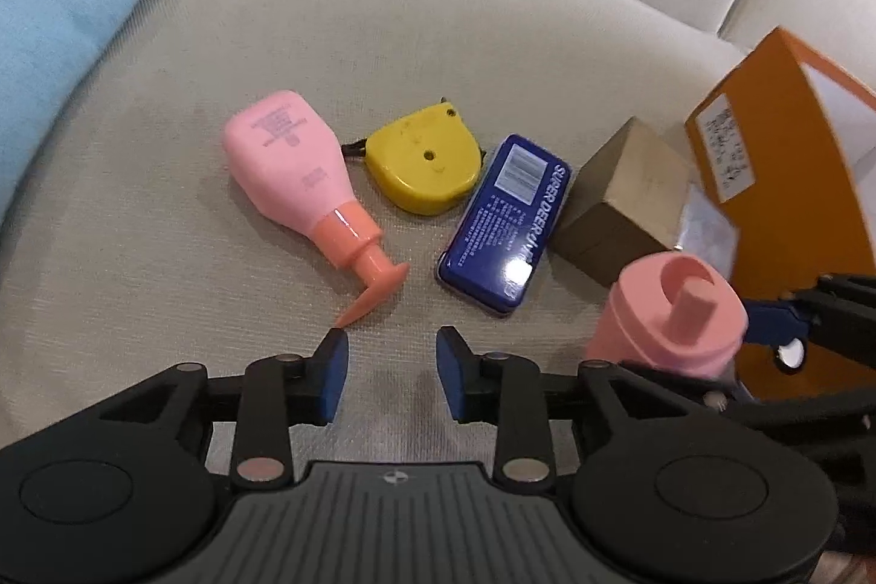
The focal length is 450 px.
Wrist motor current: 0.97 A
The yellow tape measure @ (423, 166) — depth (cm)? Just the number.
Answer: 19.5
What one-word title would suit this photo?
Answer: Assortment
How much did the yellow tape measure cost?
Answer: Can't tell from the photo.
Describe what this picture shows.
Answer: A black gripper faces a pink pump bottle, a yellow tape measure, a blue tin and a brown block on pale fabric, with an orange box and another pink object at the right.
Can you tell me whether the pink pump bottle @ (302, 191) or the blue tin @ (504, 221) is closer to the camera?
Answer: pink pump bottle
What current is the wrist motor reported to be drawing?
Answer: The wrist motor is drawing 0.97 A.
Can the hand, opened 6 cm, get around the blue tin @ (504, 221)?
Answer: yep
